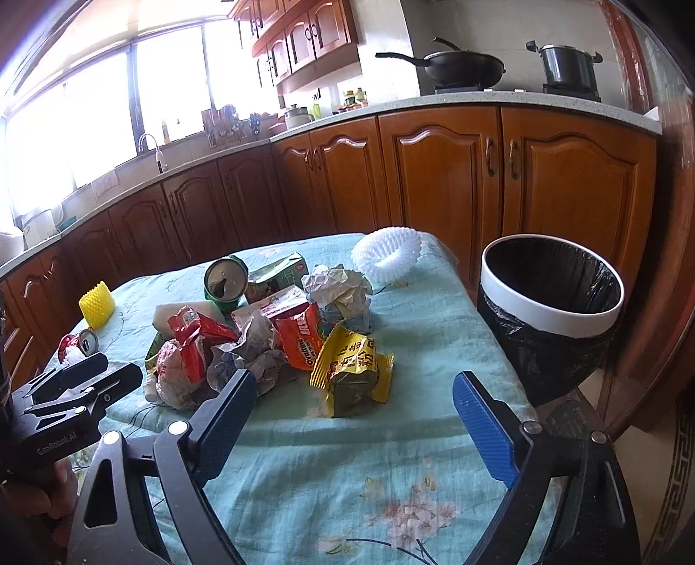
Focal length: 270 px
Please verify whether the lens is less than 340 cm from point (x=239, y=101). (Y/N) Y
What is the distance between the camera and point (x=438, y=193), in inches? The camera is 31.4 in from point (x=438, y=193).
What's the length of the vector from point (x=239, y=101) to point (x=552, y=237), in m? roughly 2.340 m
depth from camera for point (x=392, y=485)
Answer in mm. Maybe 128 mm.
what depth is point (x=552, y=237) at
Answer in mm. 309 mm from the camera.
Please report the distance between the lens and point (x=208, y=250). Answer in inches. 54.5 in, roughly.
